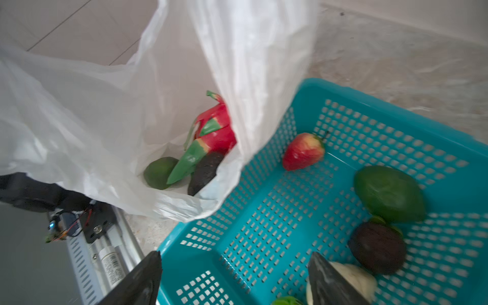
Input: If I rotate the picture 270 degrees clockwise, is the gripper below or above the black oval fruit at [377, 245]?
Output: below
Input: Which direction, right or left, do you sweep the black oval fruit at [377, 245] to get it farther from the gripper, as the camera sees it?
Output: right
